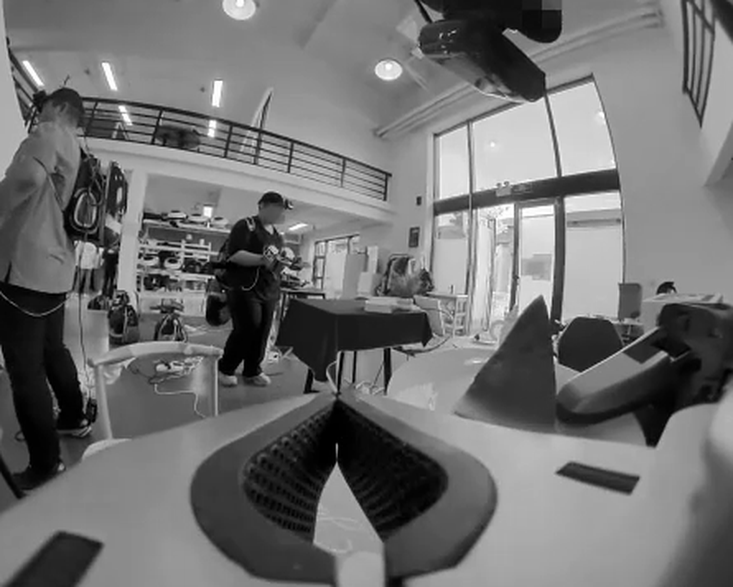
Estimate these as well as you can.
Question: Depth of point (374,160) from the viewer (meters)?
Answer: 5.79 meters

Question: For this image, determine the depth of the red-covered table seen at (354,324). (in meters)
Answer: 1.32 meters

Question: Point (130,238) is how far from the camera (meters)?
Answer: 2.76 meters

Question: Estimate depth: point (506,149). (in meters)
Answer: 4.01 meters

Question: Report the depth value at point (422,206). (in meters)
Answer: 5.24 meters

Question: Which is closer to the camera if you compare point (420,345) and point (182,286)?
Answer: Point (420,345)

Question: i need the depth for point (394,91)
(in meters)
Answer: 5.28 meters

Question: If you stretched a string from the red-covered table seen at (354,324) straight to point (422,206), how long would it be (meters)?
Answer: 4.61 meters

